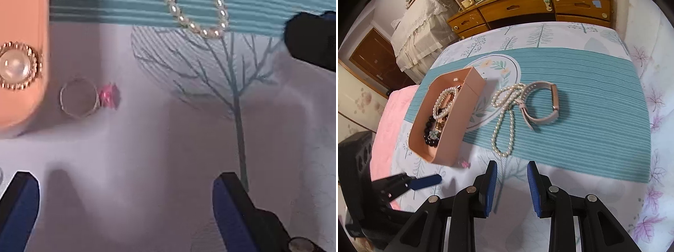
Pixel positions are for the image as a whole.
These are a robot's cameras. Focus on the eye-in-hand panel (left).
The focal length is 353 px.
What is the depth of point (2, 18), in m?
0.137
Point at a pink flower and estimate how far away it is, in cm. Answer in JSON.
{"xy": [88, 97], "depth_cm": 14.2}
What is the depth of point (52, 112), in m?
0.137
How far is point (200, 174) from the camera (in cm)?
14.8
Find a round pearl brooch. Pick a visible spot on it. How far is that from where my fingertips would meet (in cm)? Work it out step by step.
Where the fingertips would meet: at (126, 176), depth ≈ 13.1 cm
Round pearl brooch: at (16, 65), depth ≈ 13.5 cm
Forward = object depth - fingertip depth = 13.5 - 13.1 = 0.4 cm
Right of the fingertips ≈ -4.4 cm
Down from the fingertips ≈ -4.3 cm
Distance = √(forward² + right² + down²) = √(0.4² + (-4.4)² + (-4.3)²) = 6.2 cm
